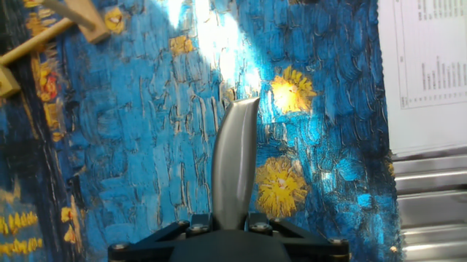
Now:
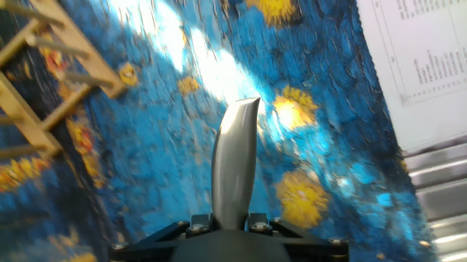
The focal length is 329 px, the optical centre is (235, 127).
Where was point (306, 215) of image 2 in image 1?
[281, 205]
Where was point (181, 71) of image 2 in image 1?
[176, 28]
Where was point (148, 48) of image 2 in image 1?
out of view
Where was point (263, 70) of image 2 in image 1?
[267, 45]
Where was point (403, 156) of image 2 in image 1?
[391, 160]
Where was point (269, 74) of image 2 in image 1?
[273, 51]
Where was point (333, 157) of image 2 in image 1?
[322, 149]
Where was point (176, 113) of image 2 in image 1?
[161, 74]
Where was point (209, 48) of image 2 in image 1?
[212, 9]
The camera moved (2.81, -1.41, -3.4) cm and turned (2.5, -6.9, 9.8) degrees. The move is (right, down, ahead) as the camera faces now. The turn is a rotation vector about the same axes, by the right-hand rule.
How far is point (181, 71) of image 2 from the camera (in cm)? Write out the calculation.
Match in image 1: (176, 28)
Lens distortion: small
With the camera's turn undone = (176, 28) rotated by (-2.5, 6.9, -9.8) degrees = (202, 53)
Disparity in x = 202 - 181 = 21 px
Pixels from centre = 202 - 235 = -33 px
Depth = (focal length * move right - pixels from centre * move ahead) / disparity = (329 * 2.81 - (-33) * (-3.4)) / 21 = (924.49 - 112.2) / 21 = 812.29 / 21 = 38.7 cm
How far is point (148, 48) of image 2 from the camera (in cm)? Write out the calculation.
Match in image 1: out of view, so can't triangulate
Depth by eye ≈ 38.8 cm
